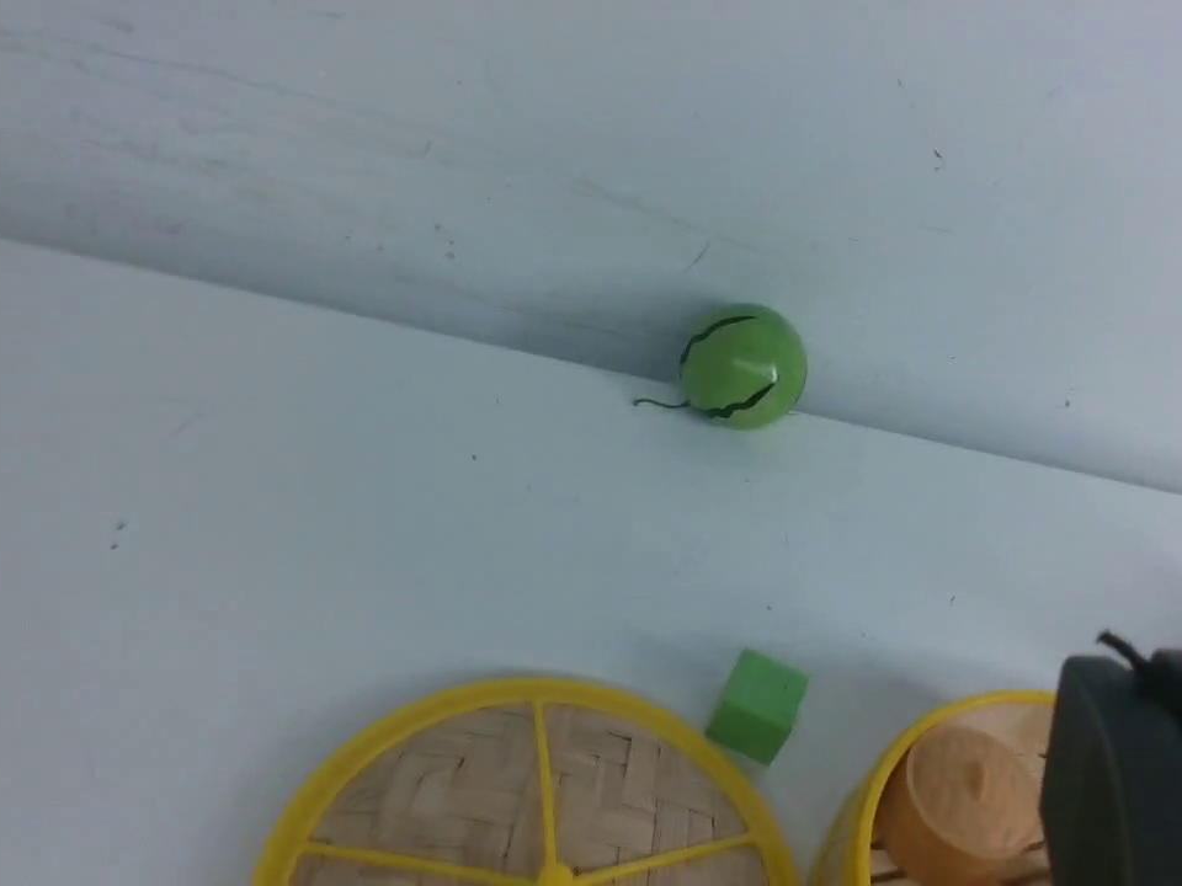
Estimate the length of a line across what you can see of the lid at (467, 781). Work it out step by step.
Actual span ≈ 19.3 cm
Edges: (307, 781), (747, 781)
Span in pixels = 747 - 307 = 440 px
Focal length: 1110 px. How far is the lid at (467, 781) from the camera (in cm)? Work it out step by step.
Depth = focal length * actual span / span in pixels = 1110 * 19.3 / 440 = 48.7 cm
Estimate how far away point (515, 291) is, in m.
0.70
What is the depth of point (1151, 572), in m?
0.71
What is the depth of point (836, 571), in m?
0.64
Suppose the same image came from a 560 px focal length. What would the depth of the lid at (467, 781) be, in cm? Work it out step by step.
Depth = focal length * actual span / span in pixels = 560 * 19.3 / 440 = 24.6 cm
